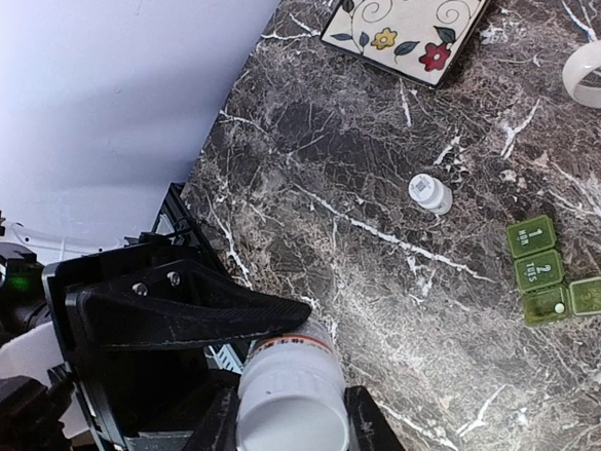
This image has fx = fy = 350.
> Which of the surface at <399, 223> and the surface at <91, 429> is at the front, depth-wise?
surface at <91, 429>
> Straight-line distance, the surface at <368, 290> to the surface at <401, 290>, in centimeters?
4.0
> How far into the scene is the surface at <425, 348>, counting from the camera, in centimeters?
32.1
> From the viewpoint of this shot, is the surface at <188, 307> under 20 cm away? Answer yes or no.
yes
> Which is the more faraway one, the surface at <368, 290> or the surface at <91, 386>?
surface at <368, 290>
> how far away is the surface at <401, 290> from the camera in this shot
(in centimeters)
34.9
